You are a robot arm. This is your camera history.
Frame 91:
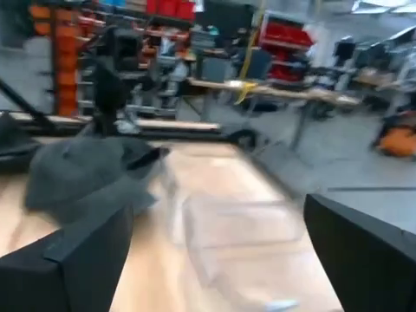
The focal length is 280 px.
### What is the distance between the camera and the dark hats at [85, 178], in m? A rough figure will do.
approx. 0.4m

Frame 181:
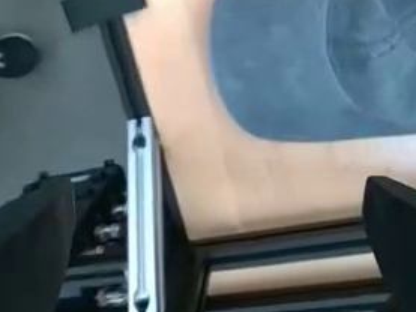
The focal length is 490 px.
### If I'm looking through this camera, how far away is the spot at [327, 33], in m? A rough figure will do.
approx. 0.3m

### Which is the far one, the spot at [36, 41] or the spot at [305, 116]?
the spot at [36, 41]

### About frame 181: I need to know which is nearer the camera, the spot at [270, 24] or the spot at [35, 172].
the spot at [270, 24]

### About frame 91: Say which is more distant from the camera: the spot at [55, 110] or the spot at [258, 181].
the spot at [55, 110]

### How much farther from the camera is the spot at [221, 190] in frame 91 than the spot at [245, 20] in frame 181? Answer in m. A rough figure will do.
0.3m

